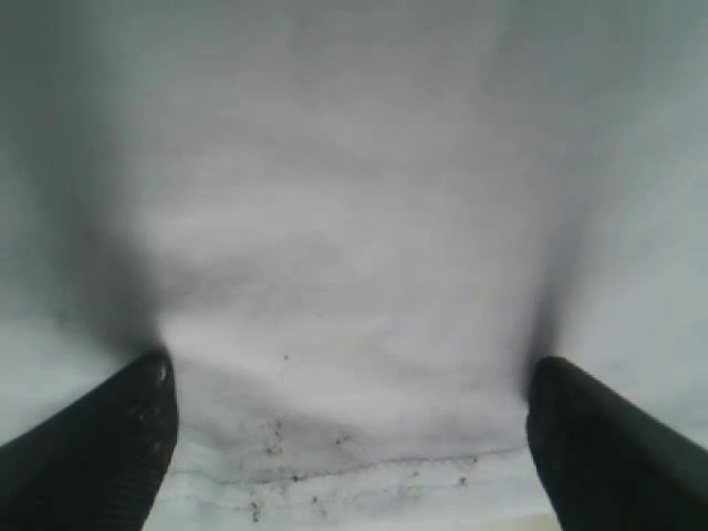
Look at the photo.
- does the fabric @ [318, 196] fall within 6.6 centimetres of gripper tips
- Yes.
